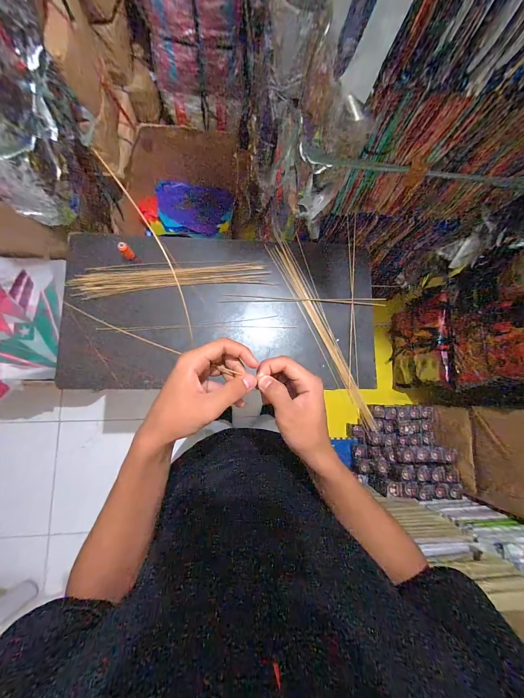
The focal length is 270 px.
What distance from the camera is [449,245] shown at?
0.931 metres

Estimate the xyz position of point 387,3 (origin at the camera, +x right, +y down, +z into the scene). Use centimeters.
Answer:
(16.1, -44.5, 34.9)

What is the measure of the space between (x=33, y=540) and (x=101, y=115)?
182.8 centimetres

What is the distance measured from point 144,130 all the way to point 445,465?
1.902 meters

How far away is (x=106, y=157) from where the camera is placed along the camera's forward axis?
3.327 ft

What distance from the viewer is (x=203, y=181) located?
131.0 cm

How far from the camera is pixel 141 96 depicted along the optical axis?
1.217m

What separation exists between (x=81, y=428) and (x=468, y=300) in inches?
71.54

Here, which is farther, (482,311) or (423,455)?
(423,455)

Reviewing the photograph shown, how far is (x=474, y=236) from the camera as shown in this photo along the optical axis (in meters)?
0.867

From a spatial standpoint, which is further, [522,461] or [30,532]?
[30,532]

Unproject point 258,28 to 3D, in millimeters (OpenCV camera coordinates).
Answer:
(-13, -1200, 1014)

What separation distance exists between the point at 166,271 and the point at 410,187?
683 millimetres

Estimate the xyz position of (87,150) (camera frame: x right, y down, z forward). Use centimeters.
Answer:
(-52.2, -59.7, 81.4)

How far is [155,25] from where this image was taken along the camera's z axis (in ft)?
3.300

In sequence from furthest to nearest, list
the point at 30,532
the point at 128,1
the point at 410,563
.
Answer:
the point at 30,532, the point at 128,1, the point at 410,563

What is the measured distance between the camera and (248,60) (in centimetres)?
111.1

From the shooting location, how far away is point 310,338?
720 millimetres

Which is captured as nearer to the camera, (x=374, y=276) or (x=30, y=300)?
(x=30, y=300)

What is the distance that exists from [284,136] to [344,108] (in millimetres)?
502

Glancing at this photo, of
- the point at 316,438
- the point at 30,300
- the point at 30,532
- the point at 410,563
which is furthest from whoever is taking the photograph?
the point at 30,532

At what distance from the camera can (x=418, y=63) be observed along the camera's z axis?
0.433 metres

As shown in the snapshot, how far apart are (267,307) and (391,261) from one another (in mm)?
678
